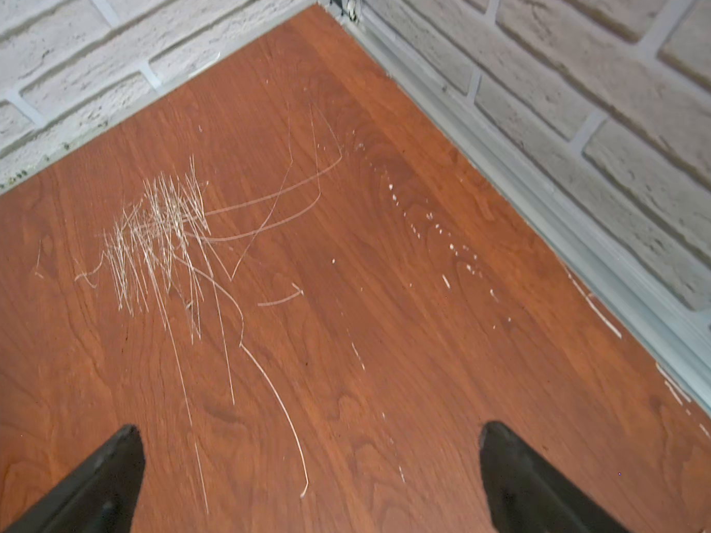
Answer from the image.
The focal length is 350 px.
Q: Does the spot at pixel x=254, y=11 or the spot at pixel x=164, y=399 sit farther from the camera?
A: spot at pixel x=254, y=11
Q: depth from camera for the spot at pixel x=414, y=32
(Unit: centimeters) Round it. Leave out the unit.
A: 41
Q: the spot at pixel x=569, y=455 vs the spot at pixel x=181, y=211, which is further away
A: spot at pixel x=181, y=211
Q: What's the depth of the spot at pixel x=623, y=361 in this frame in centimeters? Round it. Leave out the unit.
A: 27
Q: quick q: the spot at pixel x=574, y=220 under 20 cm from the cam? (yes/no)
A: No
